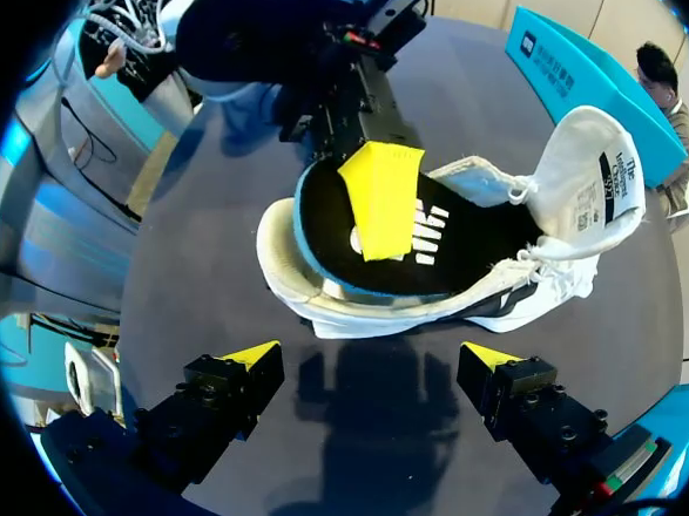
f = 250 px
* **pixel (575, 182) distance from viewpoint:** 8 centimetres
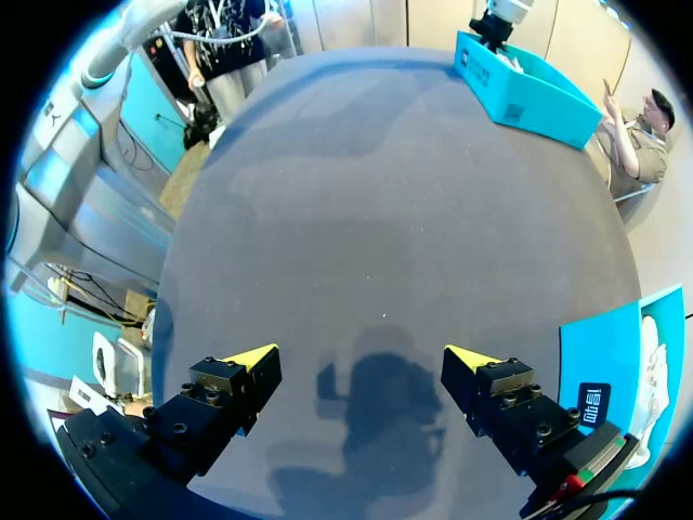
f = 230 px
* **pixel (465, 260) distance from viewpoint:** 26 centimetres
